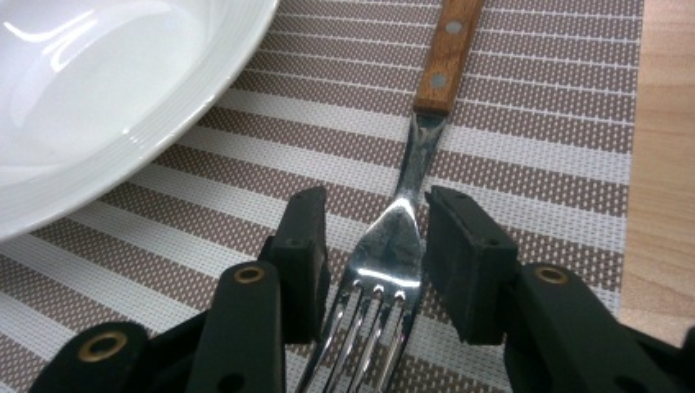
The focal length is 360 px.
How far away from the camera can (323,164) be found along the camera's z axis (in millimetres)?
133

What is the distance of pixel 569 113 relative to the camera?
0.400 feet

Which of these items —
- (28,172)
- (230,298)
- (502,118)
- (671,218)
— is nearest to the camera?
(230,298)

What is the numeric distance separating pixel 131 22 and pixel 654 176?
0.245 meters

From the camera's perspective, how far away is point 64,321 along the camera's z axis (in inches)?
4.94

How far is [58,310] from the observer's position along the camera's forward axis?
0.128 meters

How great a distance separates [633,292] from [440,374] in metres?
0.056

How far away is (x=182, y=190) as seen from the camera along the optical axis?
141 mm

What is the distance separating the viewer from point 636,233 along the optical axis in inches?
3.98

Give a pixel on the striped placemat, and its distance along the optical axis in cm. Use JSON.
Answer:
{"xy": [531, 123], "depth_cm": 12.3}

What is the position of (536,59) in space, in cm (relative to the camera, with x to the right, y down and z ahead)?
(7.2, -5.2, 13.5)

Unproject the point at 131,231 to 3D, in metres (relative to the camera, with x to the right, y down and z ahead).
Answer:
(-0.083, 0.014, 0.137)

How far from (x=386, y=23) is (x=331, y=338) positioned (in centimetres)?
13.4

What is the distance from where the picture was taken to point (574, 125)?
120 mm

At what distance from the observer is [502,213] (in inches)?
4.39

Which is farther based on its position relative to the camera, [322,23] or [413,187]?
[322,23]

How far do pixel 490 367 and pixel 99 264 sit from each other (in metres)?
0.139

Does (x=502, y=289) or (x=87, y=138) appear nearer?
(x=502, y=289)

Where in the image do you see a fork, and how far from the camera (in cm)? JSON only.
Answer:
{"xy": [386, 246], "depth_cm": 9.5}
